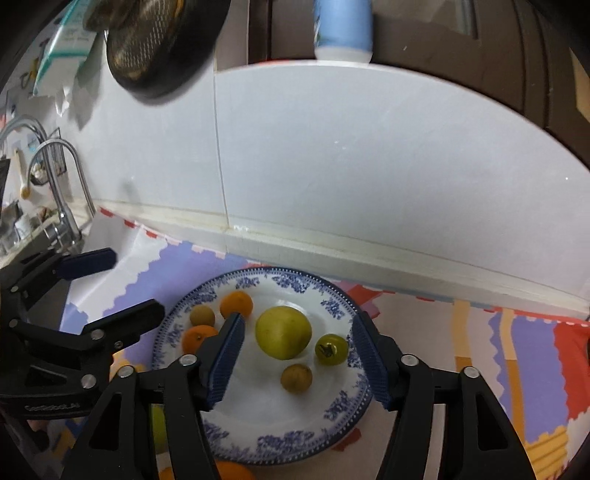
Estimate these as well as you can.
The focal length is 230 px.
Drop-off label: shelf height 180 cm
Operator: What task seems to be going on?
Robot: A robot gripper seems to be moving fruit onto or off a plate.
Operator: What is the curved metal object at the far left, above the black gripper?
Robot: A sink faucet
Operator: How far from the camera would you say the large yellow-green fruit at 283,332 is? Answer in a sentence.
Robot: The large yellow-green fruit at 283,332 appears at a camera distance of 7.0 in.
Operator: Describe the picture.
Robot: Black gripper jaws reach toward a blue-patterned white plate holding several round fruits on a colorful cloth, with a sink and hanging pans in the background.
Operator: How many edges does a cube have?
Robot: 12 edges
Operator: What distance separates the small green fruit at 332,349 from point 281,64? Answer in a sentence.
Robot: Measured point to point, the small green fruit at 332,349 and point 281,64 are 10.5 in apart.
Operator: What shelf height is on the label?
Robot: 180 cm
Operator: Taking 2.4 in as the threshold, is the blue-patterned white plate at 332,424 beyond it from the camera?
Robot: yes
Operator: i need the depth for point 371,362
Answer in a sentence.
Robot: From the lens, point 371,362 is about 3.3 in away.
